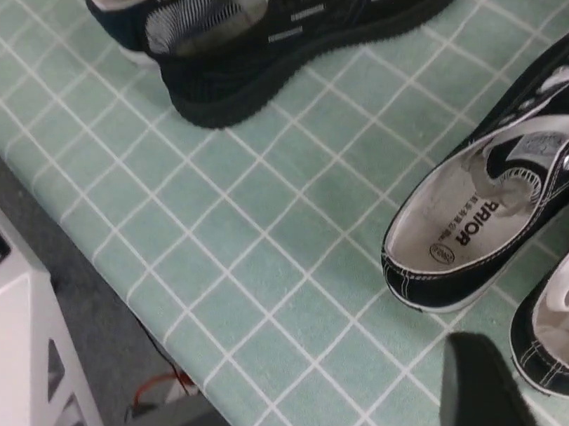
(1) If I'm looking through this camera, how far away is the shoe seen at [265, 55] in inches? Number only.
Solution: 18.9
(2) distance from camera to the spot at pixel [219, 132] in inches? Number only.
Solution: 20.9
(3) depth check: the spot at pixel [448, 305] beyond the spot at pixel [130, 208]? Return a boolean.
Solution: false
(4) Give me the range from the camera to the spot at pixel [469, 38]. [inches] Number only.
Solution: 19.3
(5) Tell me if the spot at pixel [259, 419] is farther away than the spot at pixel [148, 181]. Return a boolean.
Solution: false
